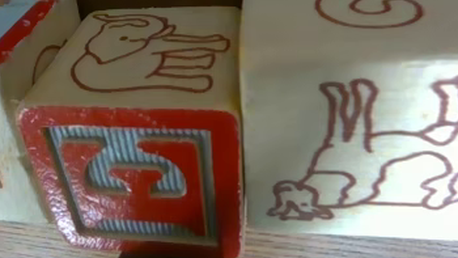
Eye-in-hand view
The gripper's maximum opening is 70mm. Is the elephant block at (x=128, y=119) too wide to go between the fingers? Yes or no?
no
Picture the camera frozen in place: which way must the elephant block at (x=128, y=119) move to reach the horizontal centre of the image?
right
